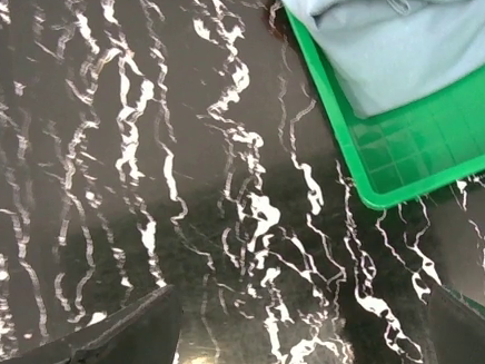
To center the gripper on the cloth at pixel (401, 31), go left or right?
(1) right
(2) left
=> 1
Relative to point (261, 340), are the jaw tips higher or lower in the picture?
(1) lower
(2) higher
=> 2
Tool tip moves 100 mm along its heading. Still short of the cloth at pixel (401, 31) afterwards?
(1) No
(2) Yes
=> 2
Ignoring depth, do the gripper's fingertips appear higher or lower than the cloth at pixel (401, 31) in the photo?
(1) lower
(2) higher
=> 1
